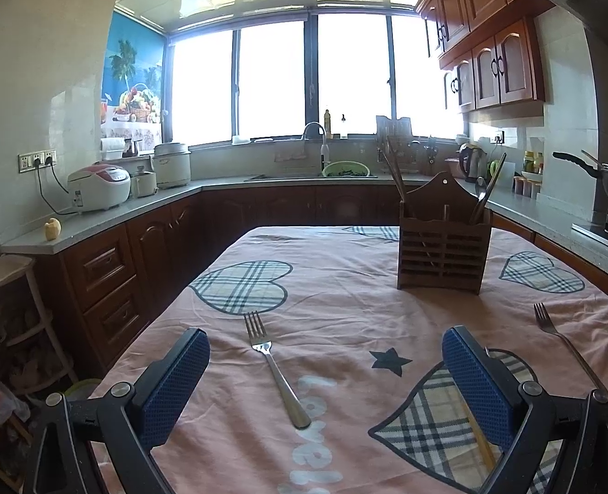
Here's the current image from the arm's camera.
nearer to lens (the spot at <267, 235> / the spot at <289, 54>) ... the spot at <267, 235>
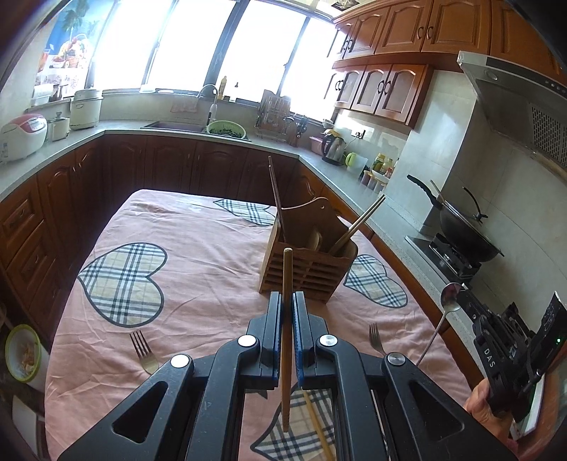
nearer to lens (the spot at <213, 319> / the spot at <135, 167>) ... the spot at <213, 319>
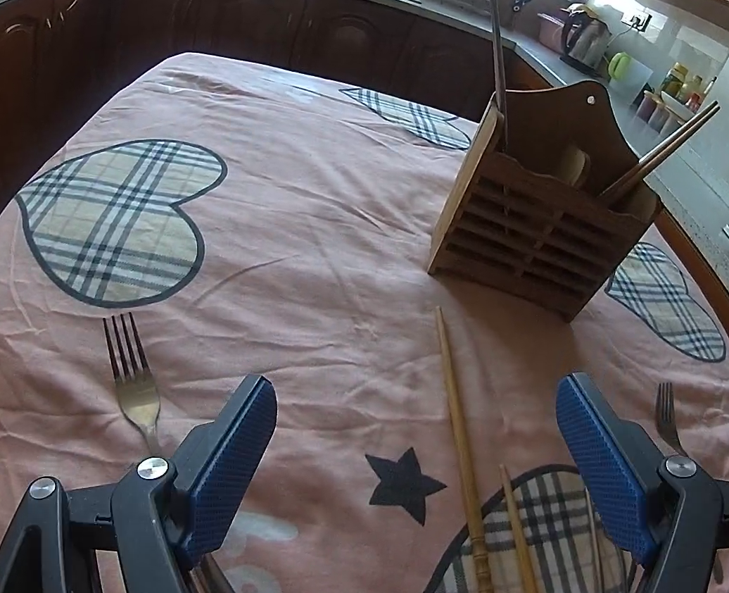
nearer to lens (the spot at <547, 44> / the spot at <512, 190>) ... the spot at <512, 190>
